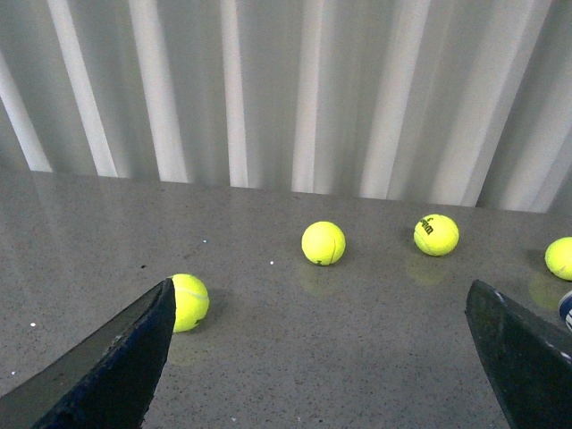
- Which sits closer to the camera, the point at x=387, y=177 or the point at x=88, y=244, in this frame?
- the point at x=88, y=244
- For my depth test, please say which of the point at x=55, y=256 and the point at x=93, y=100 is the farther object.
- the point at x=93, y=100
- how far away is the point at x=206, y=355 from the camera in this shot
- 16.0 inches
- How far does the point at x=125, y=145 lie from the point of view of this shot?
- 31.0 inches
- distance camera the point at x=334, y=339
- 17.1 inches
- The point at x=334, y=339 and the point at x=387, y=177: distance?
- 16.0 inches
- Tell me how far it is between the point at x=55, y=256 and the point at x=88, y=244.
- 1.9 inches
